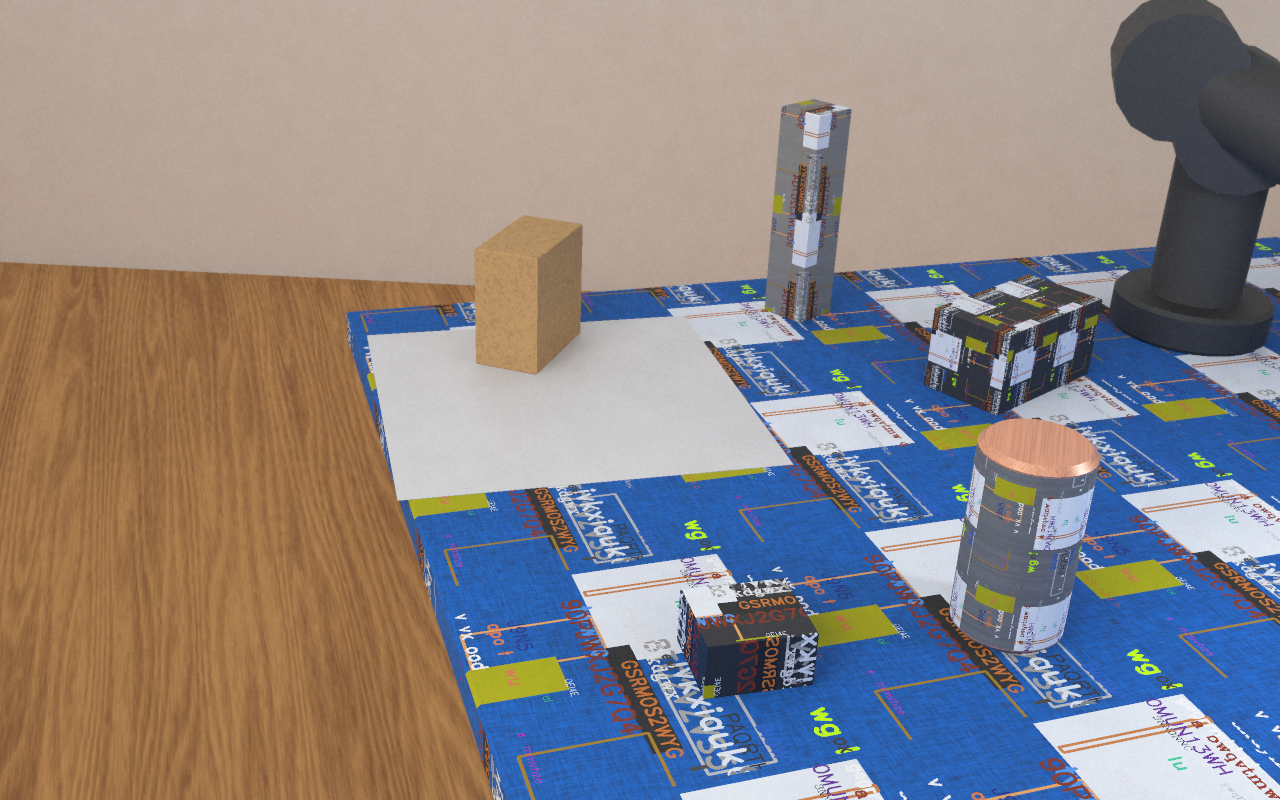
What's the camera's distance to the can seen at (1022,534)? No need to be exact.
Answer:
Roughly 29 in.
How much more remote from the camera is the box seen at (528,293) than the spot at (1043,445)? No need to be exact.
Answer:
Roughly 12 in.
depth of the spot at (502,348)
No need to be exact.
Answer:
Roughly 43 in.
